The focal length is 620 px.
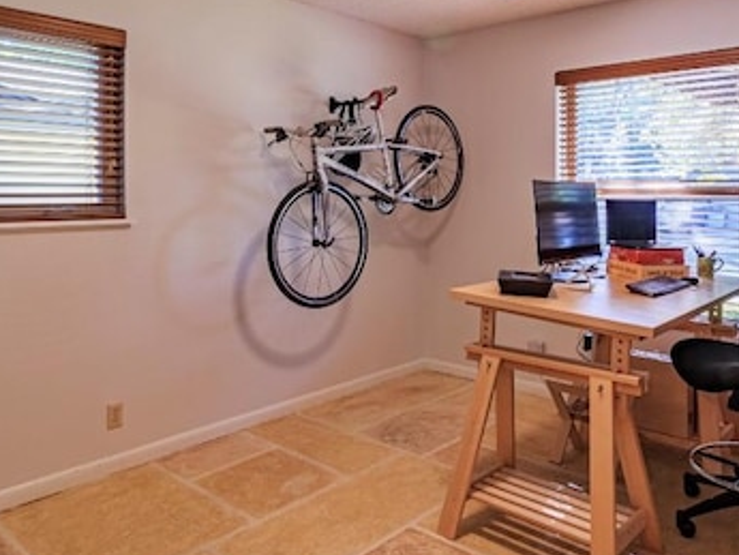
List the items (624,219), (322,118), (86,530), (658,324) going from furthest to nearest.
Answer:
1. (322,118)
2. (624,219)
3. (86,530)
4. (658,324)

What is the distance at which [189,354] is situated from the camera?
11.1 feet

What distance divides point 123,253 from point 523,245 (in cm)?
246

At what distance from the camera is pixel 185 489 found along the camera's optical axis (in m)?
2.91

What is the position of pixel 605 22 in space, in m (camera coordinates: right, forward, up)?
(1.43, 3.57, 1.54)

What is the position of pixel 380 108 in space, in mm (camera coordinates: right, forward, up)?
(76, 3961, 1105)

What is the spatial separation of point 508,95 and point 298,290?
191cm

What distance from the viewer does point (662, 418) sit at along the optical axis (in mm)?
3000

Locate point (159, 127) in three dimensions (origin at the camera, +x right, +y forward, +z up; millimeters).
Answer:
(-1043, 3127, 759)

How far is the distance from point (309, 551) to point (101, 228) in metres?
1.71

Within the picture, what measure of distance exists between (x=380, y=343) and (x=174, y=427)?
1554 mm

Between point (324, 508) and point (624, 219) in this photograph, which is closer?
point (324, 508)

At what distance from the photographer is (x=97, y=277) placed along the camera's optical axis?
2997mm

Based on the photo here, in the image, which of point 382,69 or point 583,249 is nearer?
point 583,249

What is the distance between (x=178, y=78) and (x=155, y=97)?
0.56ft

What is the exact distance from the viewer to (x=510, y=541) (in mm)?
2421

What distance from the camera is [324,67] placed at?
12.6ft

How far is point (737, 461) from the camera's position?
282cm

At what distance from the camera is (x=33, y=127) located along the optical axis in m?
2.78

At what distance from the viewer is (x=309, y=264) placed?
3.89 metres

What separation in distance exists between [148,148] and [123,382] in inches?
44.9

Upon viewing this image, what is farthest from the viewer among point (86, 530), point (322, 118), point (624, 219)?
point (322, 118)

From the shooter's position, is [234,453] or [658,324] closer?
[658,324]
